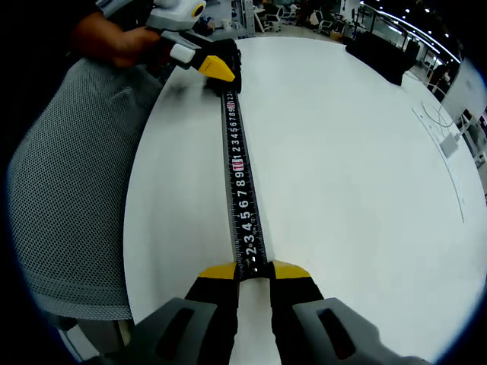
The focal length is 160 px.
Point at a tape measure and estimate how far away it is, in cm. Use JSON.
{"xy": [247, 237], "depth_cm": 12.1}
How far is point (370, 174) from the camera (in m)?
0.150
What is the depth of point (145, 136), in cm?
20.7
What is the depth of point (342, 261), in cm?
11.9
